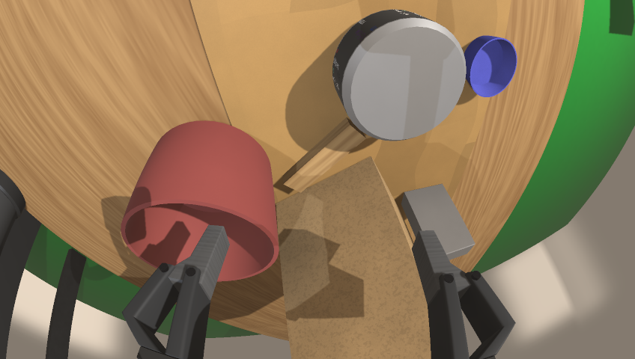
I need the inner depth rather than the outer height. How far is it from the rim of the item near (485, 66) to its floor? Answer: 13 mm
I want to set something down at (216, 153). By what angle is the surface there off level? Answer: 88 deg
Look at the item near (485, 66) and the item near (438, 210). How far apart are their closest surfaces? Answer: 123 mm
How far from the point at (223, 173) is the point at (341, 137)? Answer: 91 mm
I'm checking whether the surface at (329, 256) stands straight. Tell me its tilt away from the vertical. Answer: 0 deg
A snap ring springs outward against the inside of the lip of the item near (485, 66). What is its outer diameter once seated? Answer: 50 mm
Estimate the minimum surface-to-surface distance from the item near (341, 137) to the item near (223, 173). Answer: 9 mm
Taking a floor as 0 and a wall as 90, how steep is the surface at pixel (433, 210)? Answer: 90 deg
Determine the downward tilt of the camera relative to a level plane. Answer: 43 deg
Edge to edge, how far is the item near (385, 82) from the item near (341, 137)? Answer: 8 mm
